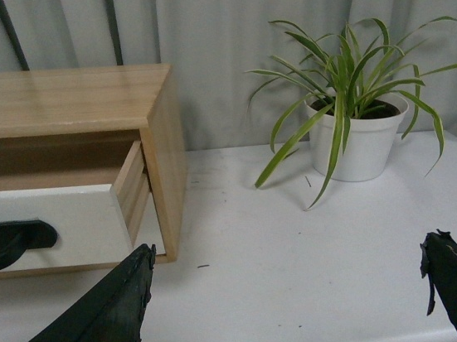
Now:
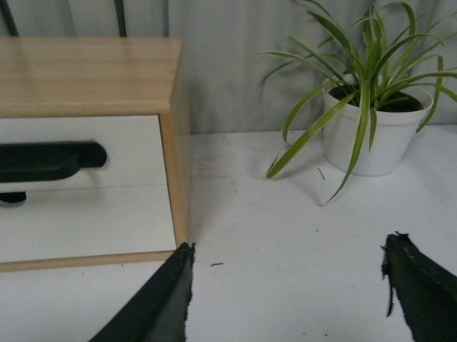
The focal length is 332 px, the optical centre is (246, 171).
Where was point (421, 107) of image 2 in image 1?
[398, 113]
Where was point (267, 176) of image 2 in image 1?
[256, 186]
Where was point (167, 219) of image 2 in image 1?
[154, 224]
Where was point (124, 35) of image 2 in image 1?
[121, 64]
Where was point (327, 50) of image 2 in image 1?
[308, 66]
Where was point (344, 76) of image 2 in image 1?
[326, 89]
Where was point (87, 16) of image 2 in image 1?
[87, 49]
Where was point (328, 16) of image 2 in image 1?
[305, 35]
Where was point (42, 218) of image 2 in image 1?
hidden
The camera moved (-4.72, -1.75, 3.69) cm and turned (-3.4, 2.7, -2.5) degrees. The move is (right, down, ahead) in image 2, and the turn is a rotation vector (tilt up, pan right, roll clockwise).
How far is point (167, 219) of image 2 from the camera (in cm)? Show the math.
In image 1: (154, 224)
Lens distortion: small
Corrected for the turn = (154, 224) rotated by (3.4, -2.7, 2.5) degrees = (136, 200)
Parallax in x = 136 - 167 = -31 px
Pixels from centre = 136 - 246 = -110 px
Depth = (focal length × move right - pixels from centre × move ahead) / parallax = (332 × (-4.72) - (-110) × 3.69) / (-31) = (-1567.04 - (-405.9)) / (-31) = -1161.14 / (-31) = 37.5 cm
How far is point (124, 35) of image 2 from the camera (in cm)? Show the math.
In image 1: (121, 64)
Lens distortion: small
Corrected for the turn = (121, 64) rotated by (3.4, -2.7, 2.5) degrees = (105, 34)
Parallax in x = 105 - 124 = -19 px
Pixels from centre = 105 - 246 = -141 px
Depth = (focal length × move right - pixels from centre × move ahead) / parallax = (332 × (-4.72) - (-141) × 3.69) / (-19) = (-1567.04 - (-520.29)) / (-19) = -1046.75 / (-19) = 55.1 cm
